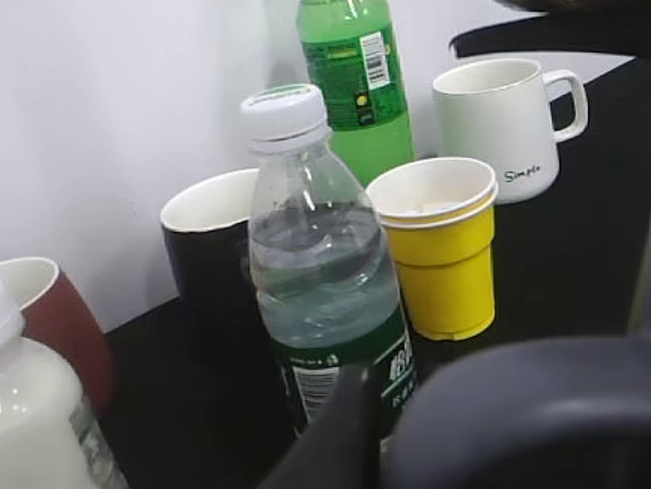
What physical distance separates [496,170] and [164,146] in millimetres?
237

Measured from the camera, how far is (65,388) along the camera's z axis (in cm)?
26.6

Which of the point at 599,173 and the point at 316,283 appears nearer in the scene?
the point at 316,283

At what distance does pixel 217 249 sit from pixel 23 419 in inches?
6.42

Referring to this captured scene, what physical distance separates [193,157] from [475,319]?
0.758 ft

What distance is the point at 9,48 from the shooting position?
0.436 metres

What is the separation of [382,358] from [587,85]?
555 millimetres

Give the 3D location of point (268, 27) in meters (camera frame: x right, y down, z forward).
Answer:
(-0.040, -0.154, 0.527)

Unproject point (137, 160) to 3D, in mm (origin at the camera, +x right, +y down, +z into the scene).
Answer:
(-123, -55, 495)

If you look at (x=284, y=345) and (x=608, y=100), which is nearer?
(x=284, y=345)

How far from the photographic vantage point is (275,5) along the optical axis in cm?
52.6

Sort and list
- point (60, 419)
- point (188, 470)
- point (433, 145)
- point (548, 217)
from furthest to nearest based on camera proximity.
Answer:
point (433, 145) > point (548, 217) > point (188, 470) > point (60, 419)

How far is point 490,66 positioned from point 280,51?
171 millimetres

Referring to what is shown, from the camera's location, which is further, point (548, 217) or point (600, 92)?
point (600, 92)

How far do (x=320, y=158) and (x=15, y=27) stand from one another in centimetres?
24.8

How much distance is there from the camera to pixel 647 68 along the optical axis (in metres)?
0.751

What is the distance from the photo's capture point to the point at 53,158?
0.464 meters

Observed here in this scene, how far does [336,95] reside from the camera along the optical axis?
0.475 m

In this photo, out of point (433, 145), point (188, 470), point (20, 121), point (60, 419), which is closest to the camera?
point (60, 419)

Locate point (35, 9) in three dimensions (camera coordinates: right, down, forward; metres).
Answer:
(-0.166, -0.135, 0.439)

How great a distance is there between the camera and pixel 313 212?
282mm

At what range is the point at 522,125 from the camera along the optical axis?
1.736 ft

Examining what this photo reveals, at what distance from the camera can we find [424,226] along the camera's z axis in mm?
369
